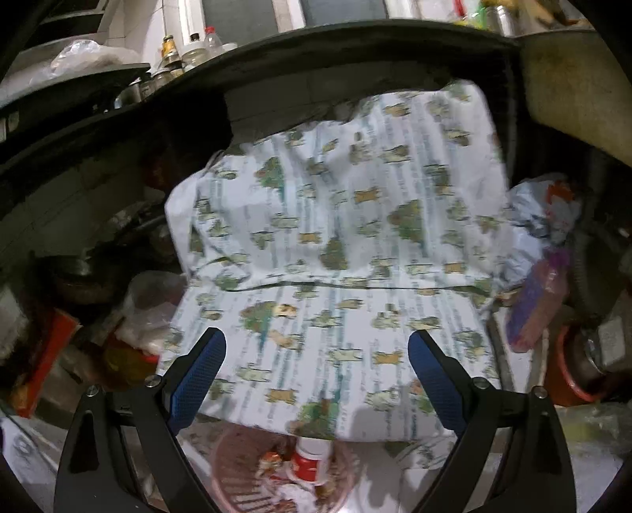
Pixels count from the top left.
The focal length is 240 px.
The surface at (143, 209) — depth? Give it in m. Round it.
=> About 0.49 metres.
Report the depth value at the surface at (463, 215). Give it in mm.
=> About 333 millimetres.
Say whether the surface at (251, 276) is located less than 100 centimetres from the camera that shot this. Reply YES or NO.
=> YES.
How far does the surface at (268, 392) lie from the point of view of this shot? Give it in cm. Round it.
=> About 31 centimetres.
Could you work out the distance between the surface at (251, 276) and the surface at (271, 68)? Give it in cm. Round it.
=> About 52 centimetres.
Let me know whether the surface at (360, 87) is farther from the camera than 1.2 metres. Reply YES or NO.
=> NO.
